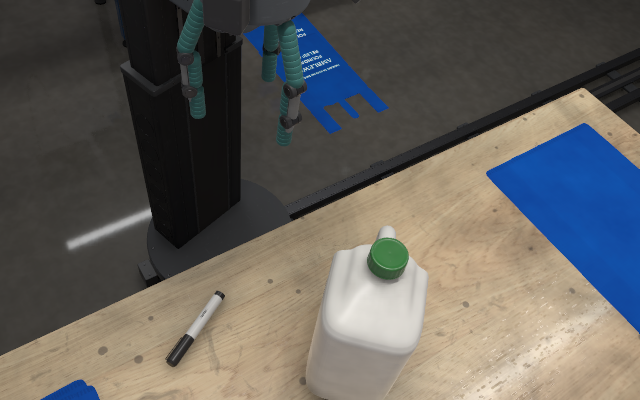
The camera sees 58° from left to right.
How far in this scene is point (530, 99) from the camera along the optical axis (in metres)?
2.58

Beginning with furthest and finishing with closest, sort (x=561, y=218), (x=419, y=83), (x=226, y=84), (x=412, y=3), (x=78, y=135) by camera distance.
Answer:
(x=412, y=3) > (x=419, y=83) > (x=78, y=135) > (x=226, y=84) > (x=561, y=218)

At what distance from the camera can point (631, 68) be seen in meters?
2.87

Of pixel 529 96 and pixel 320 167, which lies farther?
pixel 529 96

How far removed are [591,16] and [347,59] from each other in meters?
1.45

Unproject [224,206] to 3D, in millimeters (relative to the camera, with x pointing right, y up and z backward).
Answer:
(-289, -20, -1745)

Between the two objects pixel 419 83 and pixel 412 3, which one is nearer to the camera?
pixel 419 83

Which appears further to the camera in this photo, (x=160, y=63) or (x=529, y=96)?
(x=529, y=96)

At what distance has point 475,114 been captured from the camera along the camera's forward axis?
2.54m

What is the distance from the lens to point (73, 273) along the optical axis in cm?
186.6

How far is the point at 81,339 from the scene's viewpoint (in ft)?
2.85

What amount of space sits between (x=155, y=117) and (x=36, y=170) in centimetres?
107.8

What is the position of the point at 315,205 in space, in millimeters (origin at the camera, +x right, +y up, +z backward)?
(-16, -20, -2110)

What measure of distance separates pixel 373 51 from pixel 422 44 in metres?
0.26

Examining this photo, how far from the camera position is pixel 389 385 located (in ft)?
2.55

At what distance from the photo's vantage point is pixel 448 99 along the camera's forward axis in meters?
2.57

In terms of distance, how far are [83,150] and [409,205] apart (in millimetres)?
1523

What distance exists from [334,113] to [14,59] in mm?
1360

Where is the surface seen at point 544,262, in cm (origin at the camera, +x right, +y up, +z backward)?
(41.0, -11.4, -105.2)

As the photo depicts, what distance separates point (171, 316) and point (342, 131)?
1.58 metres

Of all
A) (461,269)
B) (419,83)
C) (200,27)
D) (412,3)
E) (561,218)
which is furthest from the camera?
(412,3)

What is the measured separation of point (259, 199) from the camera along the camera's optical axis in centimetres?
181.8

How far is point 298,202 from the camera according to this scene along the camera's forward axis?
2.09 meters
